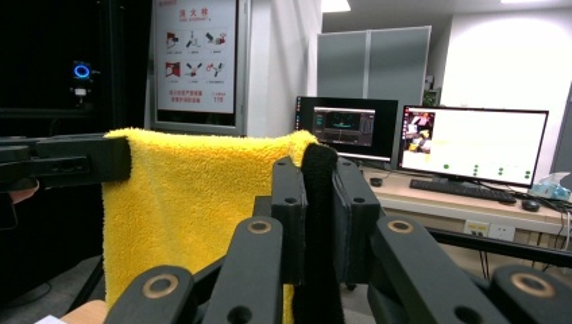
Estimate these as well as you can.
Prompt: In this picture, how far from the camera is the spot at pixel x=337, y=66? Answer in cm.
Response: 192.5 cm

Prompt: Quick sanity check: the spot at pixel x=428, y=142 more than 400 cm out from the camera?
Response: no

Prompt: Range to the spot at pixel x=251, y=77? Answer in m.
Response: 1.472 m

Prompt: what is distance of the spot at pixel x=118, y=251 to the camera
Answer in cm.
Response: 16.6 cm

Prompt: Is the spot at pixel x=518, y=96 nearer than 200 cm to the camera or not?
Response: no

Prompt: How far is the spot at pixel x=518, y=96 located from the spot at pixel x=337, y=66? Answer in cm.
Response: 248.9 cm

